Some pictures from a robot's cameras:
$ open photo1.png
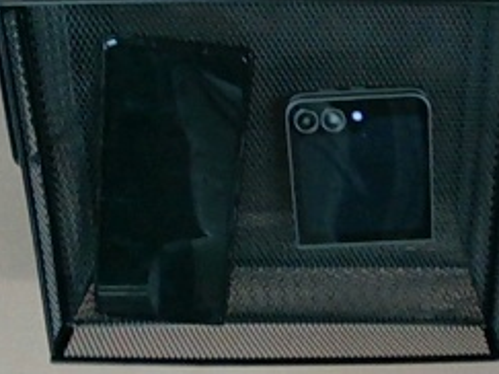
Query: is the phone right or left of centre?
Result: right
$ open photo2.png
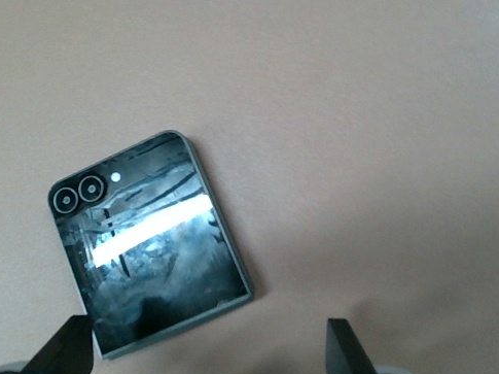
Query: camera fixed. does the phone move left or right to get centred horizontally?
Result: right
